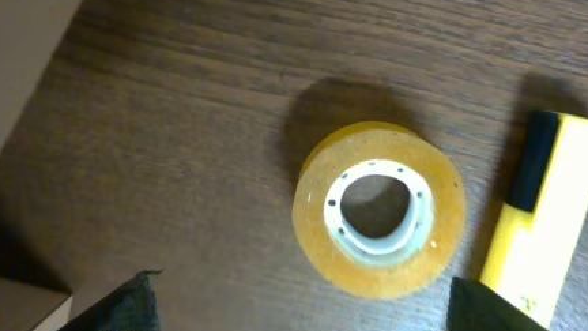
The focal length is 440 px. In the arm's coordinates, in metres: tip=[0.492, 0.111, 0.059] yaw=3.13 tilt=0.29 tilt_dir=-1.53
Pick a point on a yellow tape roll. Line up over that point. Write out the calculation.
Yellow tape roll: at (384, 267)
Spot straight below the gripper: (309, 224)
Error right in the picture: about 0.025 m
Error up in the picture: about -0.015 m
Picture right, in the arm's axes = (cos(yaw), sin(yaw)) = (cos(3.13), sin(3.13)) = (-1.000, 0.012)
Picture up, in the arm's axes = (-sin(yaw), cos(yaw)) = (-0.012, -1.000)
Move = error right * picture right + error up * picture up = 0.025 * (-1.000, 0.012) + (-0.015) * (-0.012, -1.000) = (-0.025, 0.015) m
Goal = tip + move = (0.492, 0.111) + (-0.025, 0.015) = (0.467, 0.126) m
Length of the move = sqrt((-0.025)^2 + 0.015^2) = 0.029 m
Lined up to begin with (within 0.02 m)? 0.029 >= 0.02, so no
